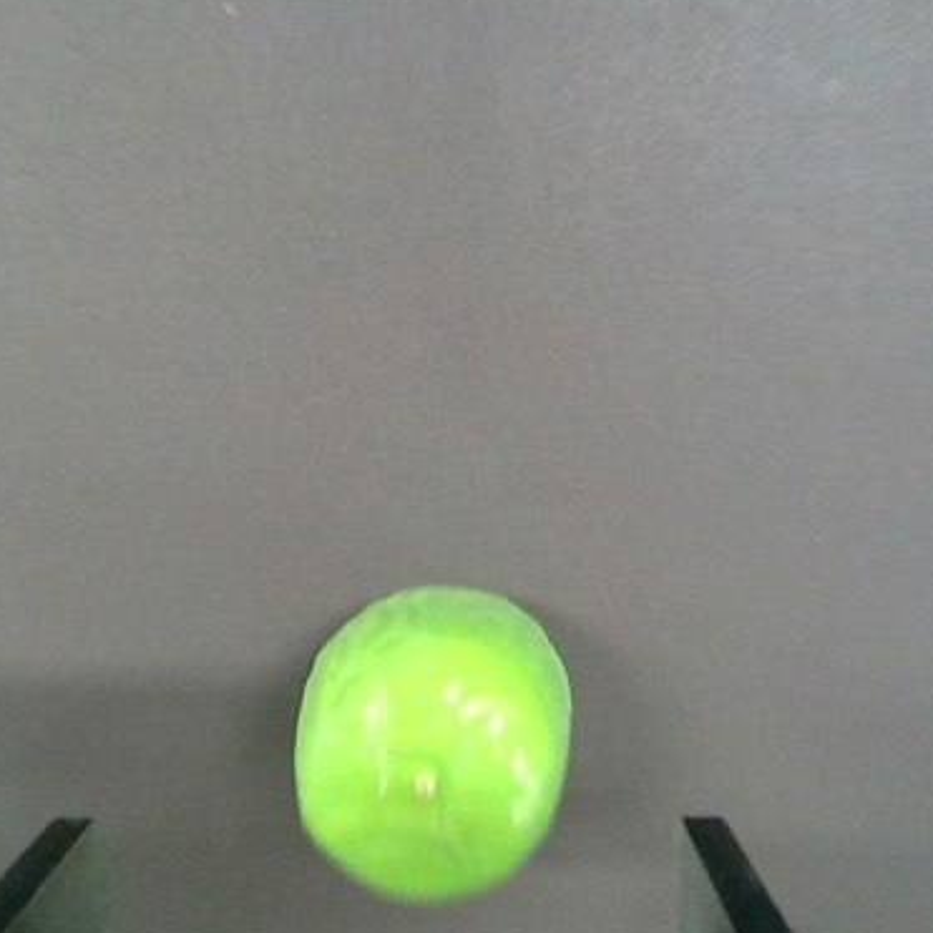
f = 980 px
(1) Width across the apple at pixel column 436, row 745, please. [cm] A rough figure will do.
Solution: About 7 cm across.
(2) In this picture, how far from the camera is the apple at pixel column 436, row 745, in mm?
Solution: It's about 229 mm away.
